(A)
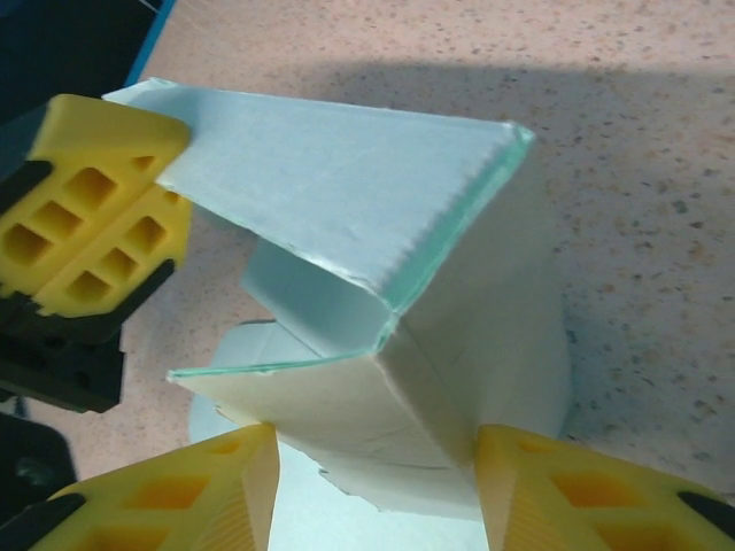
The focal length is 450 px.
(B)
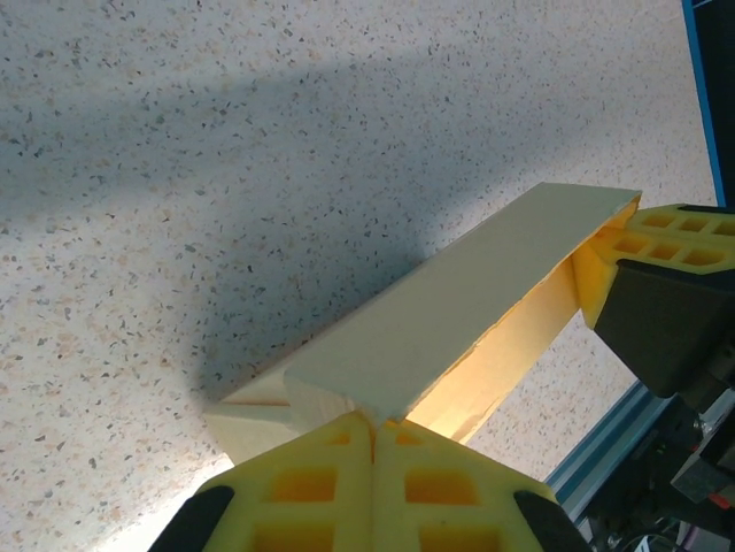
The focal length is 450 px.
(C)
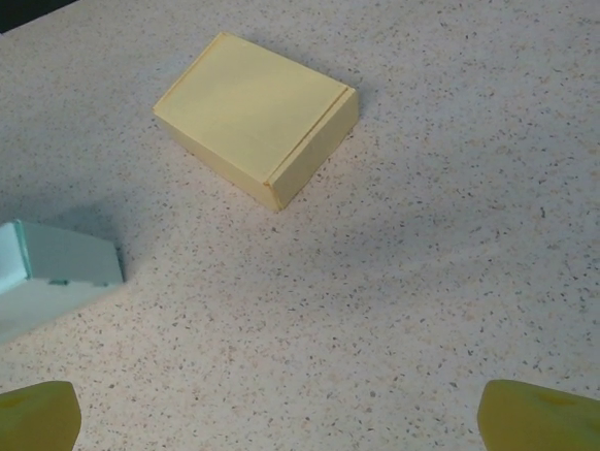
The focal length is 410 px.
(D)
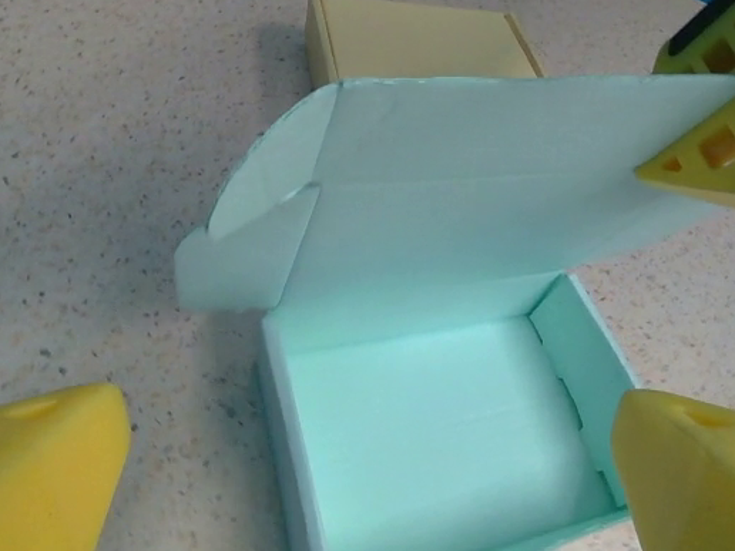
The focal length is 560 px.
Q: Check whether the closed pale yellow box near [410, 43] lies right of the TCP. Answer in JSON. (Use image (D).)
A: {"result": true}
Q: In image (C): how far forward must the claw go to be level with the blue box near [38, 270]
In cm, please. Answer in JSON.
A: {"result_cm": 15.9}
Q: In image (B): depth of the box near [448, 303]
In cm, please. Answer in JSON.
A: {"result_cm": 13.0}
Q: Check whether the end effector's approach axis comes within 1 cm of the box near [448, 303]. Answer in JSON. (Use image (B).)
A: {"result": false}
